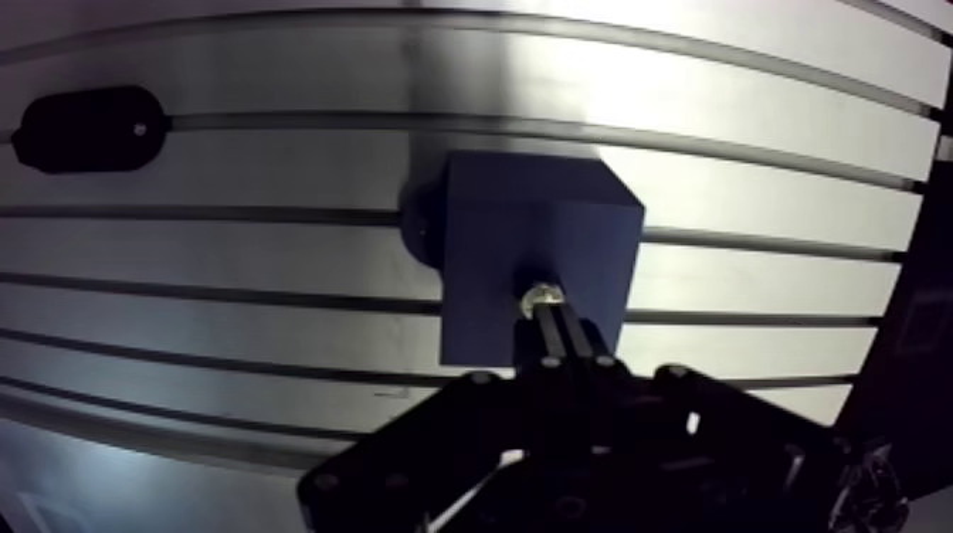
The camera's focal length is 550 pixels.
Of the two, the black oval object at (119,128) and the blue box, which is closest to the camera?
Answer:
blue box
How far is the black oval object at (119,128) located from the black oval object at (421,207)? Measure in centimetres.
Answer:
16.6
